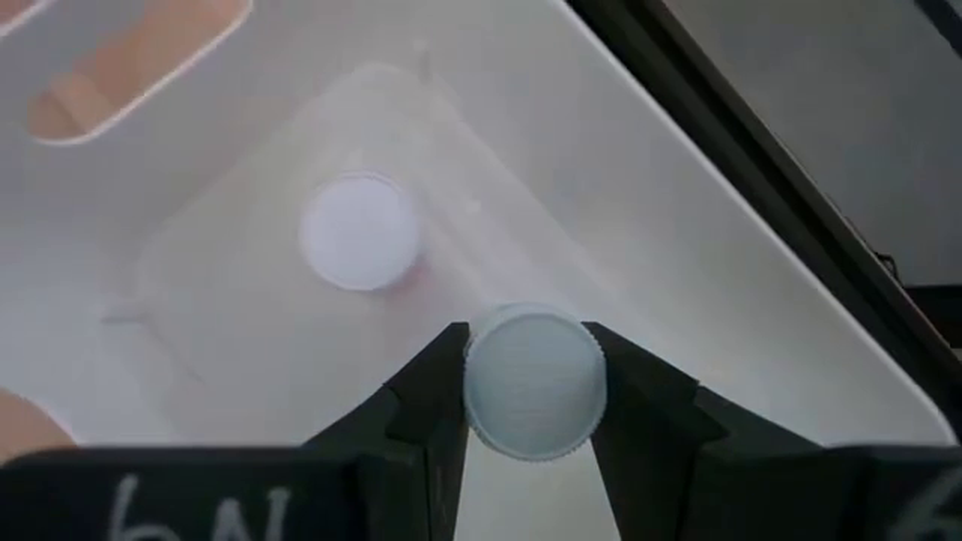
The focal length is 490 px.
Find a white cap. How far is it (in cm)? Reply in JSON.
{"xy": [535, 382], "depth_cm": 8.4}
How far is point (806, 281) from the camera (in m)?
0.099
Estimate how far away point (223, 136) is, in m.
0.149
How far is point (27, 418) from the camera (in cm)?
15.2
